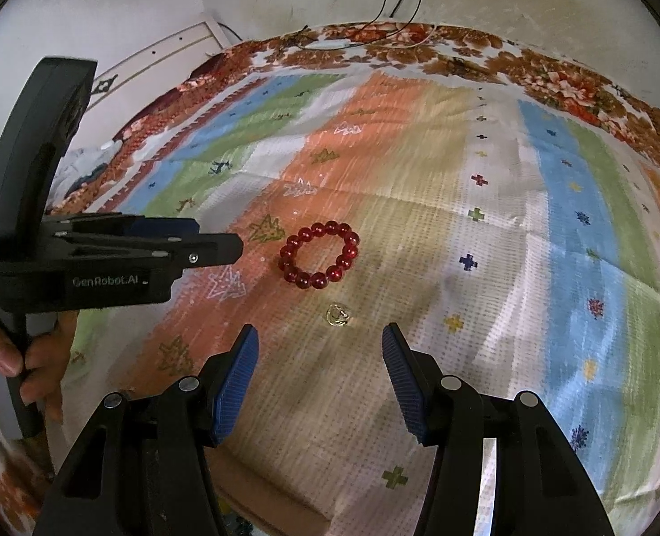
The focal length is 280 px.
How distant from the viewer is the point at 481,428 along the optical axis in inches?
2.20

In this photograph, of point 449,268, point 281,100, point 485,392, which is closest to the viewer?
point 485,392

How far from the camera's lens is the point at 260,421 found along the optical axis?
0.17 m

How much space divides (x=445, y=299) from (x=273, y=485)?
0.18 meters

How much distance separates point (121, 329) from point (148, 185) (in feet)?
0.93

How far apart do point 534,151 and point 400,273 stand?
11.59 inches

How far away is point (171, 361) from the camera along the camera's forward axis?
19.8 cm

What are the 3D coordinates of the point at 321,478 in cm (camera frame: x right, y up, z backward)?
(-0.5, -13.4, -13.9)

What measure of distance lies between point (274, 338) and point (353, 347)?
61 mm

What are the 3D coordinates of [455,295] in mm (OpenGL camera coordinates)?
(98, -22, -200)

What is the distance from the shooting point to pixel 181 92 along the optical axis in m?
0.68

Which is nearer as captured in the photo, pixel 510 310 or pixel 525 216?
pixel 510 310

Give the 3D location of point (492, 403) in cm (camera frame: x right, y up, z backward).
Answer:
(5.3, -4.5, -7.1)

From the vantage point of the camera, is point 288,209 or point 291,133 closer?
point 288,209

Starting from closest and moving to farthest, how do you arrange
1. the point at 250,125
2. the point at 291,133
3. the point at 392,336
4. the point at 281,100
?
1. the point at 392,336
2. the point at 291,133
3. the point at 250,125
4. the point at 281,100

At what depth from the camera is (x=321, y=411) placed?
16.7 cm

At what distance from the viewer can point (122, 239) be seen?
3.49 inches

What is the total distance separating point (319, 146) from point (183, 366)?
12.16 inches

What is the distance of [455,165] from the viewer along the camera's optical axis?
0.28 meters

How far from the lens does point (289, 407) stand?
6.75 inches

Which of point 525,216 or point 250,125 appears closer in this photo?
point 525,216

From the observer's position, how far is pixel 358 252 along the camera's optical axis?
23.7 centimetres

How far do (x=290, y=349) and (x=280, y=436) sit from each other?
66 mm
